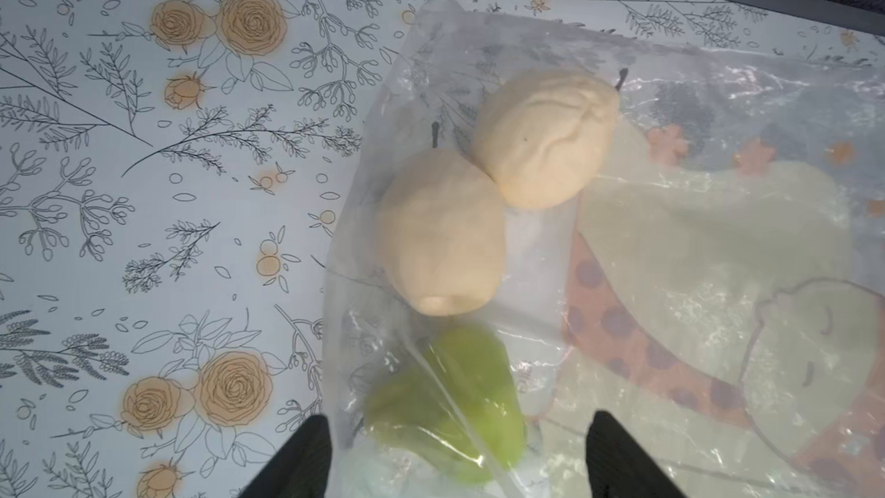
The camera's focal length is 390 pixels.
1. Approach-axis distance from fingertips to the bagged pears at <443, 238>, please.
9.4 cm
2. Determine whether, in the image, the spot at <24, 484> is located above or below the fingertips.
below
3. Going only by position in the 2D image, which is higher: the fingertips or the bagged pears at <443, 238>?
the bagged pears at <443, 238>
